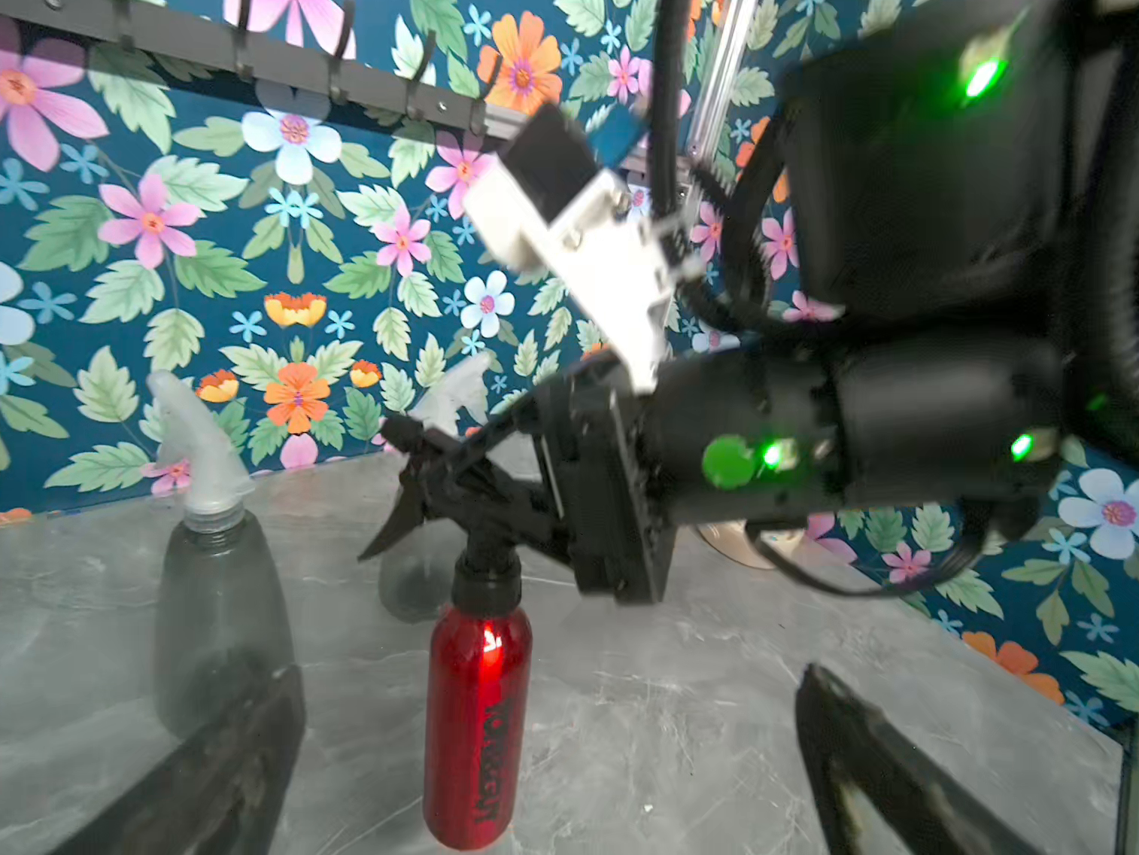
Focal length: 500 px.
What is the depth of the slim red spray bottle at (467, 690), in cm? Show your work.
Physical size ≈ 4.3 cm
Opposite edges: (428, 686), (525, 696)
Size in pixels = √((525 − 428)² + (696 − 686)²) = 98 px
Distance = focal length × physical size ÷ size in pixels = 500 × 4.3 ÷ 98 = 21.9 cm
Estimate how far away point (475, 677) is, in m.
0.212
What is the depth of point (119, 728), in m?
0.326
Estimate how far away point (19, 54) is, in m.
0.364
